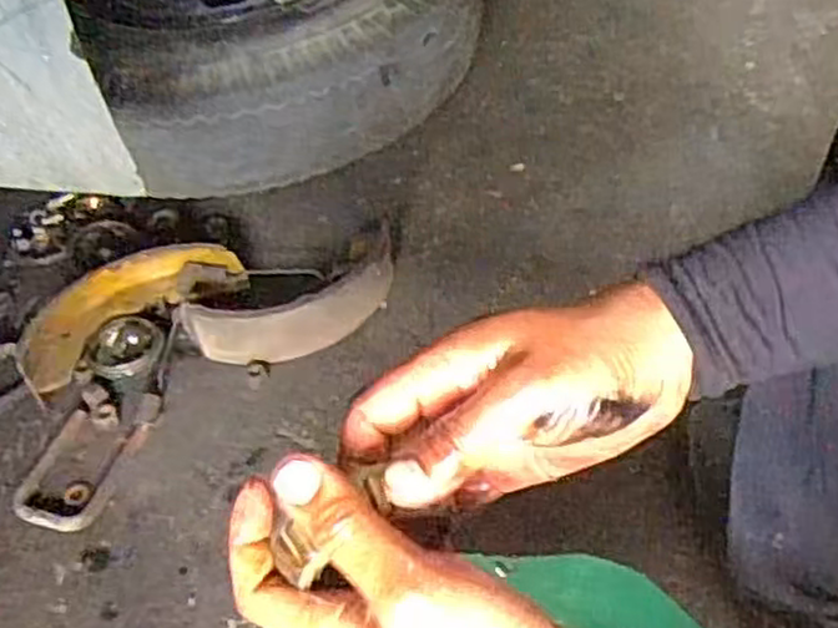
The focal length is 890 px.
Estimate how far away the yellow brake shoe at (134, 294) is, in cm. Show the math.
Edges: (17, 369), (224, 247)
True size parallel to the image plane: about 26.9 cm
Size in the image = sqrt((224 - 17)^2 + (369 - 247)^2) = 240 px
Depth = focal length * true size / size in the image = 890 * 26.9 / 240 = 99.8 cm
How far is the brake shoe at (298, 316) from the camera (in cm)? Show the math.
Edges: (192, 344), (393, 262)
True size parallel to the image plane: about 24.2 cm
Size in the image = sqrt((393 - 192)^2 + (344 - 262)^2) = 217 px
Depth = focal length * true size / size in the image = 890 * 24.2 / 217 = 99.3 cm
